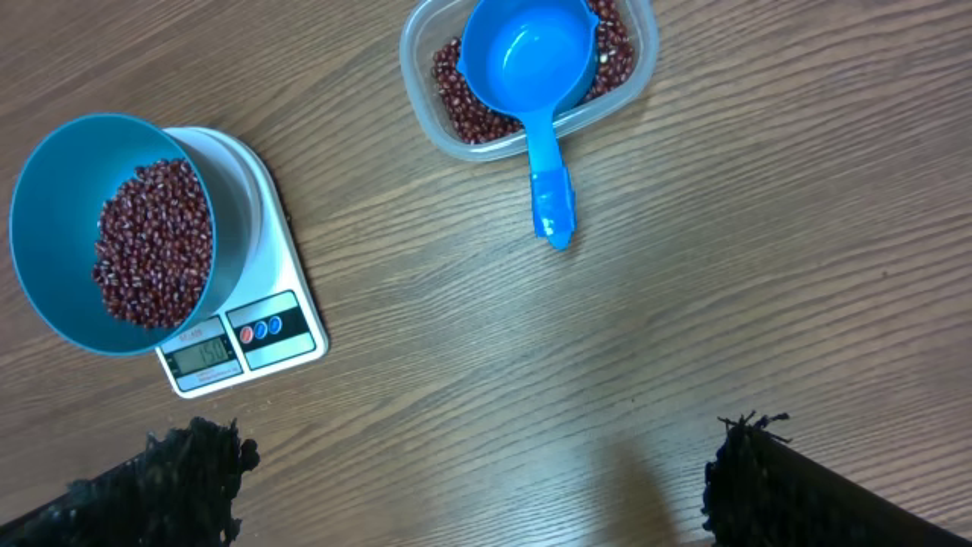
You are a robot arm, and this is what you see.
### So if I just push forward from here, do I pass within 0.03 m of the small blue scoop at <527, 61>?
No

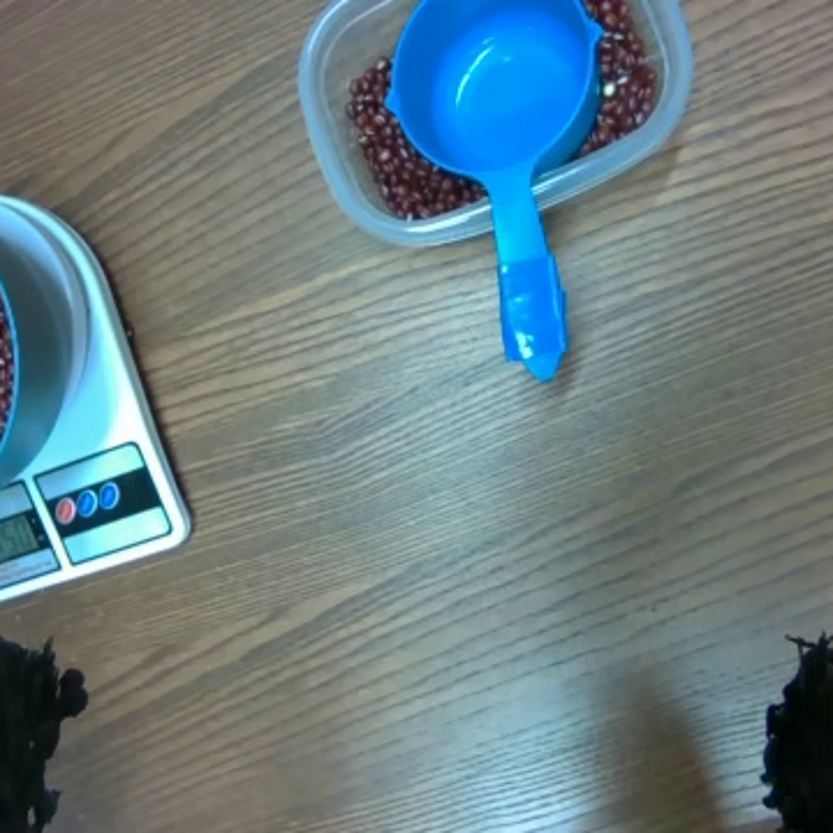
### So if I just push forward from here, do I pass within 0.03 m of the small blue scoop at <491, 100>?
No

